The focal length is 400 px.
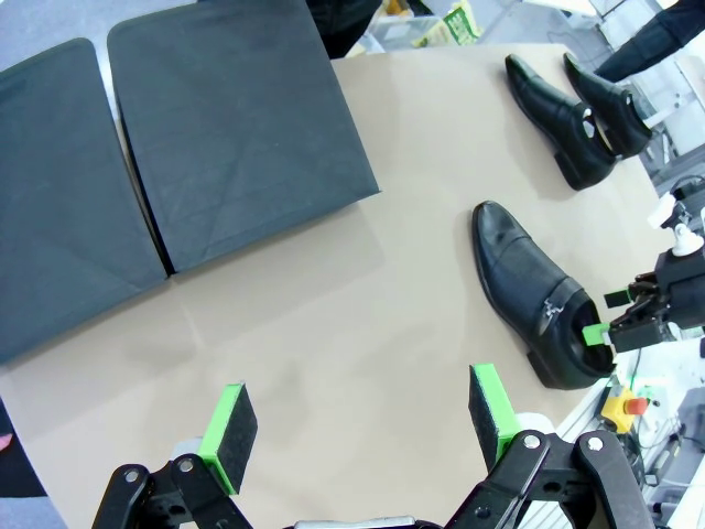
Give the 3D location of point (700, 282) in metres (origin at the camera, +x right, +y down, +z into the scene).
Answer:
(0.365, 0.012, 0.308)

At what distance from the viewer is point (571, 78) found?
2.324ft

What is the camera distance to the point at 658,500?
67.3 centimetres

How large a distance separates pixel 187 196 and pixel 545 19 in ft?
10.910

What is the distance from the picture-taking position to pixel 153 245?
30.1cm

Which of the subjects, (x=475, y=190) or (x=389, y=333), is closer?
(x=389, y=333)

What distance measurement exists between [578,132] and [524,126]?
0.098 meters

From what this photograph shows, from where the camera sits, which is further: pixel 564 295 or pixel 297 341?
pixel 564 295

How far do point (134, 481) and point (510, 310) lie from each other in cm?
46.2

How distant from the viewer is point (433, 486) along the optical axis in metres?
0.403

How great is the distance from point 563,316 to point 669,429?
78.1 centimetres

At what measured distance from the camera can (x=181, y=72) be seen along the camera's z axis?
0.309 metres

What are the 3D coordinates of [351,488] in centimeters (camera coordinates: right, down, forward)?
(-0.3, 22.6, 37.4)

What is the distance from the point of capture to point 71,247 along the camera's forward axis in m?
0.269

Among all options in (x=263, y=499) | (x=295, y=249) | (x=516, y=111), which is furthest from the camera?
(x=516, y=111)

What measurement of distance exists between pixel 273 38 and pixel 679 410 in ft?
4.162

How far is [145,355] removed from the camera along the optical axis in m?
0.339

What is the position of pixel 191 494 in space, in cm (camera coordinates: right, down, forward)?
(-3.8, 5.2, 7.7)

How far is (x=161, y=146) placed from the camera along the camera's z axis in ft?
1.000

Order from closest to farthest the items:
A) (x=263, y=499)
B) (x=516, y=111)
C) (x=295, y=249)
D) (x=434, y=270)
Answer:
1. (x=263, y=499)
2. (x=295, y=249)
3. (x=434, y=270)
4. (x=516, y=111)

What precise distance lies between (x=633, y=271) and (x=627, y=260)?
0.090 feet

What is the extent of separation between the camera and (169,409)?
335 mm
